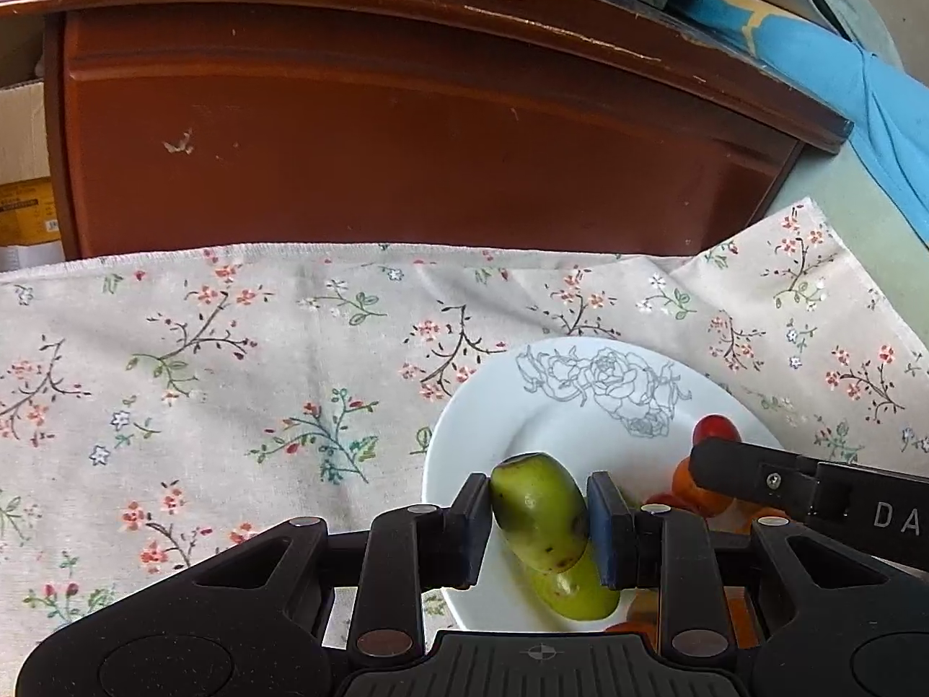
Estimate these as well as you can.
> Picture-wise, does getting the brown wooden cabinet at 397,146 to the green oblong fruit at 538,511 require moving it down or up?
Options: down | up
down
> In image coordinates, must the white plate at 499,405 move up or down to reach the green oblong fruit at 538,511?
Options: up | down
down
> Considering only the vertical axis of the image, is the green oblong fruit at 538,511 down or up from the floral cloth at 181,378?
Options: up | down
down
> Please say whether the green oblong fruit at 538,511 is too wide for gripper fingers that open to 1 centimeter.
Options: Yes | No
Yes
